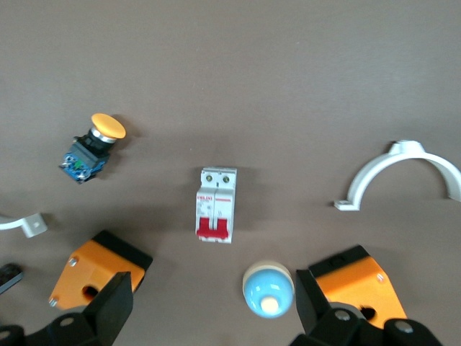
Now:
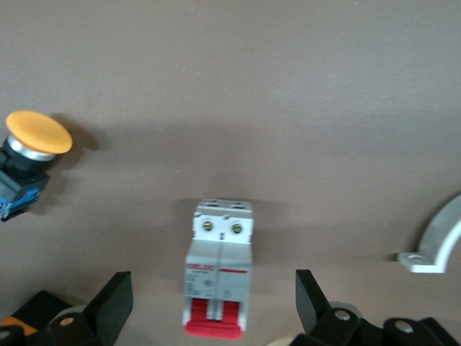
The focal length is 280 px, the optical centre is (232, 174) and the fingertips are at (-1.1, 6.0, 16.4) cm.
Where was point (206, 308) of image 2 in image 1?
[208, 223]
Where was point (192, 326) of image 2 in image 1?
[200, 232]
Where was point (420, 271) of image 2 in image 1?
[344, 209]
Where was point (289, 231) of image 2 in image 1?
[262, 186]
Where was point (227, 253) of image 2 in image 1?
[220, 192]
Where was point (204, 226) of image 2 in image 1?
[207, 178]
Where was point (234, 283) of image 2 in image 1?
[224, 207]
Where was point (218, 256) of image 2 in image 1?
[215, 192]
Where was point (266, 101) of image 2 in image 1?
[245, 104]
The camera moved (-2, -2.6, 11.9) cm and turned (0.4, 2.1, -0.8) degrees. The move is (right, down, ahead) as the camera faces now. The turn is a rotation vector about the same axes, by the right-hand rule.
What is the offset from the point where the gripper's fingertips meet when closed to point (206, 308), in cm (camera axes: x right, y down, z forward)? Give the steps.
Match in image 1: (208, 223)
Lens distortion: small
With the camera's turn undone = (208, 223) rotated by (-0.4, -2.1, 0.8) degrees = (197, 225)
Shift in y = 225 - 308 = -83 px
Pixels from centre = 225 - 174 = 51 px
Depth = (focal length * move down - pixels from centre * move ahead) / shift = (280 * (-2.6) - 51 * 11.9) / (-83) = (-728 - 606.9) / (-83) = -1334.9 / (-83) = 16.1 cm
Right of the camera = (x - centre x) * depth / focal length = (206 - 232) * 16.1 / 280 = -1.5 cm
Down from the camera = (y - centre y) * depth / focal length = (308 - 174) * 16.1 / 280 = 7.7 cm
Offset = (right, down, depth) - fingertips = (-1.5, 7.7, 16.1) - (-1.1, 6.0, 16.4) = (-0.4, 1.7, -0.3) cm
Would closing now pinch that exact spot? maybe
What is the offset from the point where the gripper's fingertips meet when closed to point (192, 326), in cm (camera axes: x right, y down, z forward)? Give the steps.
Match in image 1: (200, 232)
Lens distortion: small
With the camera's turn undone = (200, 232) rotated by (-0.4, -2.1, 0.8) degrees = (189, 234)
Shift in y = 234 - 326 = -92 px
Pixels from centre = 234 - 174 = 60 px
Depth = (focal length * move down - pixels from centre * move ahead) / shift = (280 * (-2.6) - 60 * 11.9) / (-92) = (-728 - 714) / (-92) = -1442 / (-92) = 15.7 cm
Right of the camera = (x - centre x) * depth / focal length = (192 - 232) * 15.7 / 280 = -2.2 cm
Down from the camera = (y - centre y) * depth / focal length = (326 - 174) * 15.7 / 280 = 8.5 cm
Offset = (right, down, depth) - fingertips = (-2.2, 8.5, 15.7) - (-1.1, 6.0, 16.4) = (-1.1, 2.5, -0.7) cm
Would closing now pinch that exact spot? no
